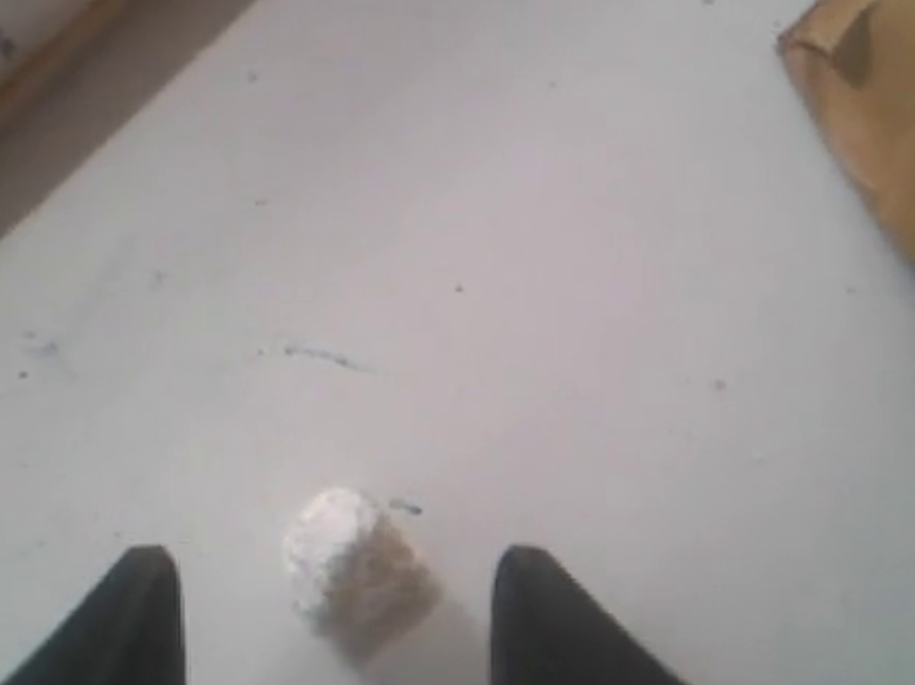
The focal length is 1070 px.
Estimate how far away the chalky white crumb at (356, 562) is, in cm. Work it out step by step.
Real span: about 1.8 cm
Edges: (296, 609), (398, 531)
Span in pixels = sqrt((398 - 296)^2 + (609 - 531)^2) = 128 px
Distance from the camera = focal length * real span / span in pixels = 1070 * 1.8 / 128 = 15.0 cm
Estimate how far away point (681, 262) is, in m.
0.167
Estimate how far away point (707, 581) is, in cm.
15.4
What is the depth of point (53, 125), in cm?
18.0
